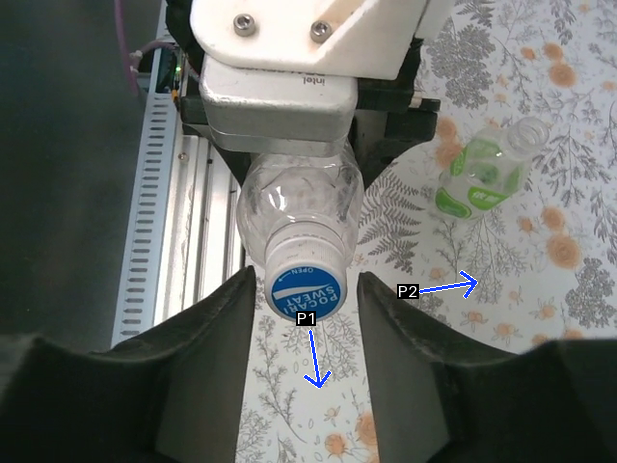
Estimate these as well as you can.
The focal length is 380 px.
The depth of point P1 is 39.2 centimeters.
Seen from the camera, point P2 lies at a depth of 43.5 centimeters.
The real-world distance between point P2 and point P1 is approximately 21.3 centimeters.
